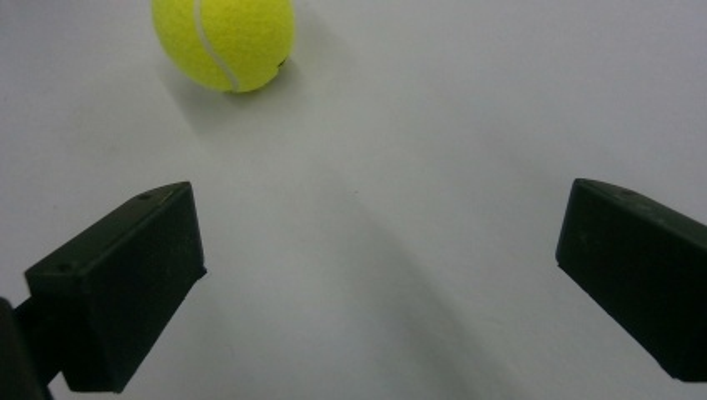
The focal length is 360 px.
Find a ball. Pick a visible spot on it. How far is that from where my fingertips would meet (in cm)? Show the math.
Where the fingertips would meet: pixel (381, 220), depth ≈ 11.2 cm
Ball: pixel (225, 40), depth ≈ 15.6 cm
Ahead = object depth − fingertip depth = 15.6 − 11.2 = 4.4 cm
Right of the fingertips ≈ -6.4 cm
Down from the fingertips ≈ -7.5 cm
Total distance = √(ahead² + right² + down²) = √(4.4² + (-6.4)² + (-7.5)²) = 10.8 cm
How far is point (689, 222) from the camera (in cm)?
6.6
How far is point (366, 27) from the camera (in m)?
0.223
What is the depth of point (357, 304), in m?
0.155
